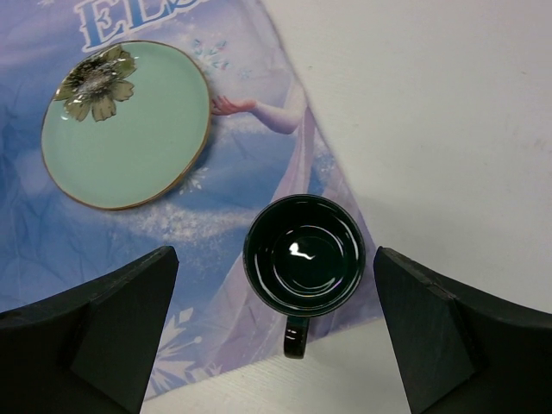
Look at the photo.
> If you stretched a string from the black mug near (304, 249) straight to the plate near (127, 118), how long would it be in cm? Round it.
25 cm
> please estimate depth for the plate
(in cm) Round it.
38 cm
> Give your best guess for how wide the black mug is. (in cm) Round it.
8 cm
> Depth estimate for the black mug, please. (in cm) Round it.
32 cm
